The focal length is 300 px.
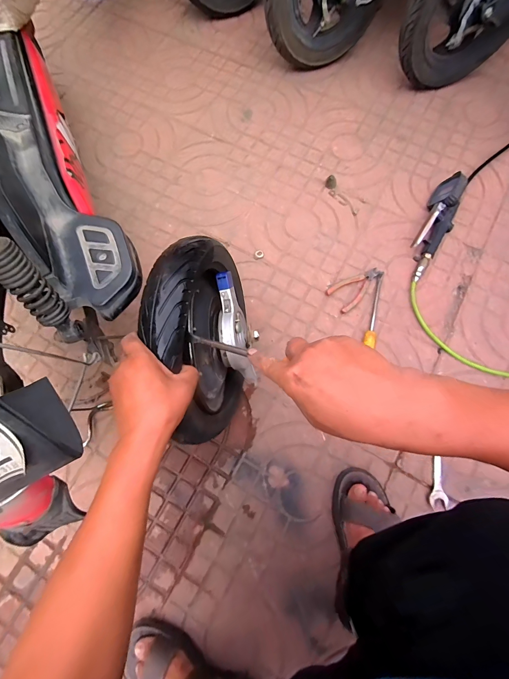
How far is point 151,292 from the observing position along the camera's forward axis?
40.0cm

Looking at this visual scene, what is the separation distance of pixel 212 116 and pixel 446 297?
2.830 ft

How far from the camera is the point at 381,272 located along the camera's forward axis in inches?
30.58

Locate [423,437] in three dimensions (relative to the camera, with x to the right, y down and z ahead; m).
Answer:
(0.129, 0.074, 0.230)

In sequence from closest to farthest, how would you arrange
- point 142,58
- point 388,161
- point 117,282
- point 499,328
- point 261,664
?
point 117,282 → point 261,664 → point 499,328 → point 388,161 → point 142,58

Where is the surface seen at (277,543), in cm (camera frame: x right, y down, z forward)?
(4.7, 42.1, 62.7)

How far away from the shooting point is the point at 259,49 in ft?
3.339

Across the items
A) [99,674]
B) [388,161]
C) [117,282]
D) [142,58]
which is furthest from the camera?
[142,58]

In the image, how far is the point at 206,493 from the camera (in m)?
0.655

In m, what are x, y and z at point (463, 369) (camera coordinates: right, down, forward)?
(0.486, 0.070, 0.707)

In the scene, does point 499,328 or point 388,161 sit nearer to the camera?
point 499,328

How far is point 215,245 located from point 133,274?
0.139 meters

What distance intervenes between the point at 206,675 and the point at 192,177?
110.8 centimetres

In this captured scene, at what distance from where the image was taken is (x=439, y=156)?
87.7cm

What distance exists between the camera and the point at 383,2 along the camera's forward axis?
988mm

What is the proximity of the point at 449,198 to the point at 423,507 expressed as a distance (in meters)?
0.731

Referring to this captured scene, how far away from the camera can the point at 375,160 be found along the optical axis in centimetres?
87.4

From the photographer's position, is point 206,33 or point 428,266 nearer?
point 428,266

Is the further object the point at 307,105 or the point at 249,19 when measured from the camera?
the point at 249,19

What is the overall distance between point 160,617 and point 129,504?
1.591 feet

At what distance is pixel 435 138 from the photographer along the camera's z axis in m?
0.900

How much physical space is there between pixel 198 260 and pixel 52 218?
0.900ft

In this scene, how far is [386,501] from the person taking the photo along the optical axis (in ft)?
2.034
